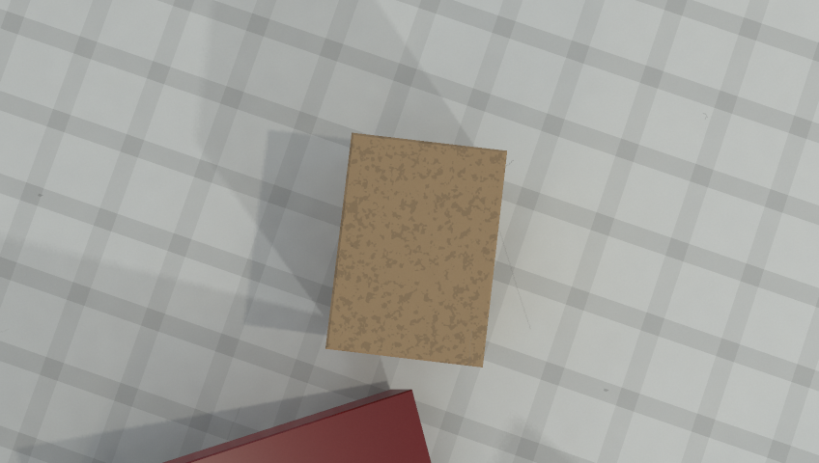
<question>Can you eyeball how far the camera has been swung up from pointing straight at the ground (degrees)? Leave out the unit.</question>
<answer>3</answer>
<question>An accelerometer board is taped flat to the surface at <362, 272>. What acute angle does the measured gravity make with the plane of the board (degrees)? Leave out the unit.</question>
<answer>90</answer>
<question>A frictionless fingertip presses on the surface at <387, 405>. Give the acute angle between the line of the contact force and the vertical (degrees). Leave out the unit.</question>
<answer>26</answer>
